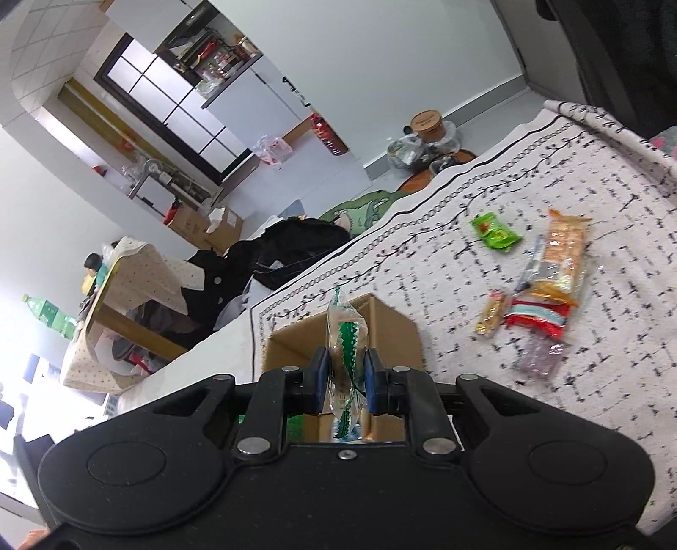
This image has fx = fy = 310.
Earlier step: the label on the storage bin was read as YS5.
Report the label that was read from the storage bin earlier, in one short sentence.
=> The storage bin's label was read as YS5.
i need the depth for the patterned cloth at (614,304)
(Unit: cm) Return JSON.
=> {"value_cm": 21.7}
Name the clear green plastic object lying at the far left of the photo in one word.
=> Bottle
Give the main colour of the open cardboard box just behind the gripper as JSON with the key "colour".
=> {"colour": "brown"}
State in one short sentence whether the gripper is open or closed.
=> The gripper is closed on a clear packet with green markings.
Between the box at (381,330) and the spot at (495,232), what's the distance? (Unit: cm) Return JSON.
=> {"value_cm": 17.2}
